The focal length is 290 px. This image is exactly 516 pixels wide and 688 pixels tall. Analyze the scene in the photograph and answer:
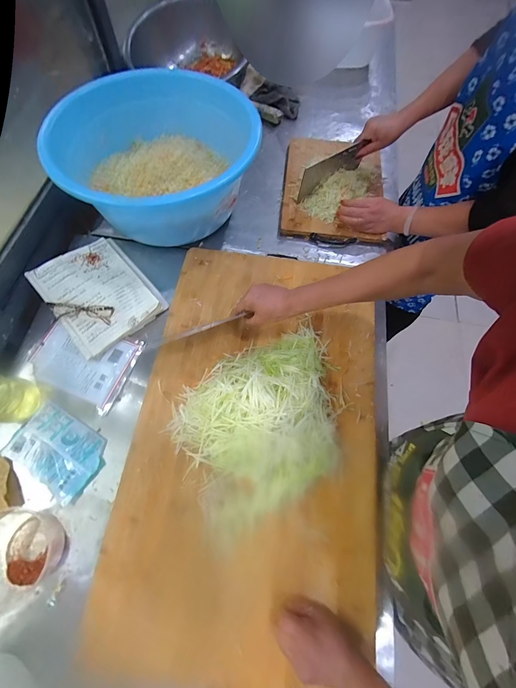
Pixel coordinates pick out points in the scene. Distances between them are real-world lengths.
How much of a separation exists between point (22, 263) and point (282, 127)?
2.852ft

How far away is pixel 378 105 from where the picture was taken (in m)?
1.028

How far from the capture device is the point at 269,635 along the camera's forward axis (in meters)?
0.457

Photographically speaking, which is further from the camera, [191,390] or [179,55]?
[179,55]

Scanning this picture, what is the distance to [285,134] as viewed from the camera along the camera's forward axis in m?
0.942

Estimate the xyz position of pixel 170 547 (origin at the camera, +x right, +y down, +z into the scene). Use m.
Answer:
(-0.150, 0.349, 0.500)

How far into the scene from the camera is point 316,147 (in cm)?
88.4

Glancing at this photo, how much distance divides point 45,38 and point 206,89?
492 mm

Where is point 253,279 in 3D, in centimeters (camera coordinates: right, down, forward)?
(-1.0, -15.3, 68.5)

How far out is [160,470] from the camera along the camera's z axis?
1.761 ft

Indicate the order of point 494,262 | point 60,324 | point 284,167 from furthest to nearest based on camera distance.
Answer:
point 284,167, point 60,324, point 494,262

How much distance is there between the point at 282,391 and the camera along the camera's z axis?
1.673 ft

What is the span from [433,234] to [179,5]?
0.967 metres

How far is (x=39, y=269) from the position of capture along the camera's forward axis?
66.0 centimetres

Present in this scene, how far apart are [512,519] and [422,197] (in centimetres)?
77.3

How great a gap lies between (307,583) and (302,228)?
74.7 centimetres

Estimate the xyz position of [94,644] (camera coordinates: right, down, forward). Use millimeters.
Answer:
(-244, 448, 434)

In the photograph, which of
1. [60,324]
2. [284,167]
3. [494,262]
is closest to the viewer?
[494,262]

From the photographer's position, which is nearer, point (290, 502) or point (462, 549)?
point (462, 549)

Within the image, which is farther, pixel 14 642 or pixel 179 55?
pixel 179 55

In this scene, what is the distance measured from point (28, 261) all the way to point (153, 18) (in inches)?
32.11

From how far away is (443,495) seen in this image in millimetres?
250

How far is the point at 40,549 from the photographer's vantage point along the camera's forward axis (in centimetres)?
50.9
